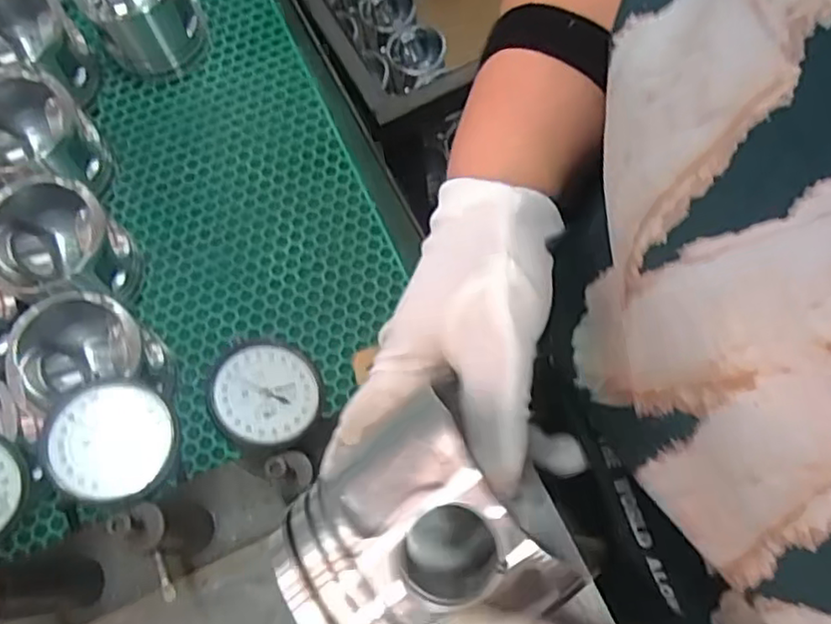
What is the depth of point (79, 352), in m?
0.404
